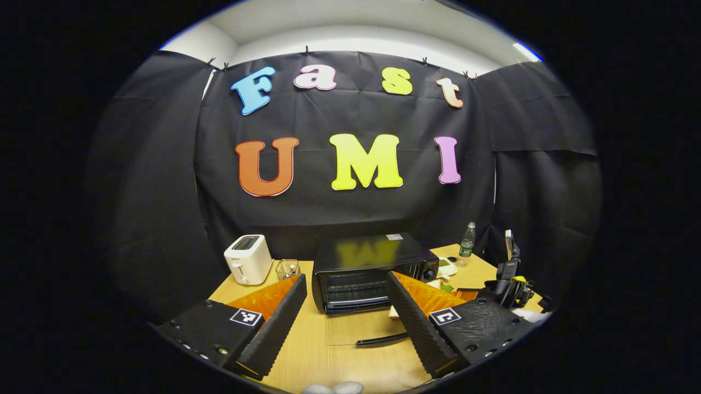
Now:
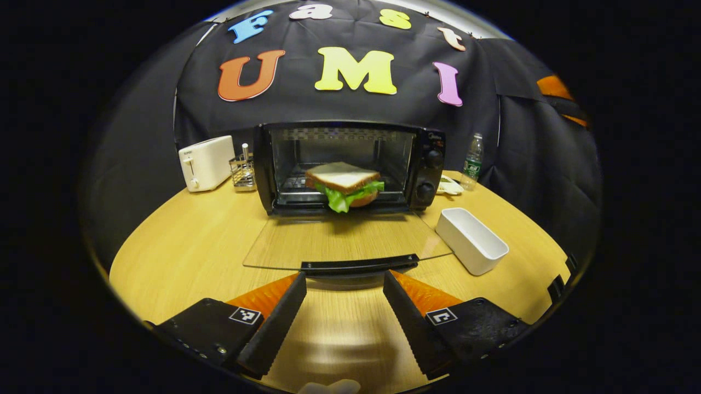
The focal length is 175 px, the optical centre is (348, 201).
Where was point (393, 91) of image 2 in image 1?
[400, 182]
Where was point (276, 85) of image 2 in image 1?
[296, 182]
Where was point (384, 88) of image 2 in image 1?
[392, 181]
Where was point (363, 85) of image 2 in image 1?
[374, 181]
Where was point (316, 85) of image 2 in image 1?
[333, 185]
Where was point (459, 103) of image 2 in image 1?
[458, 179]
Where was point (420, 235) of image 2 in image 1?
hidden
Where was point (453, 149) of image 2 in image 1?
[452, 221]
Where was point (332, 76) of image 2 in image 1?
[346, 173]
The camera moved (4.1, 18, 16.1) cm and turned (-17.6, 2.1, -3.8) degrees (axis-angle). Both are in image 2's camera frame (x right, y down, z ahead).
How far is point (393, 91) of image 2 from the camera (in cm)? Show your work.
In image 1: (400, 182)
Lens distortion: too large to triangulate
Depth ~ 53.4 cm
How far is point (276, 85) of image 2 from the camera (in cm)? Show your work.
In image 1: (296, 182)
Lens distortion: too large to triangulate
Depth ~ 46.1 cm
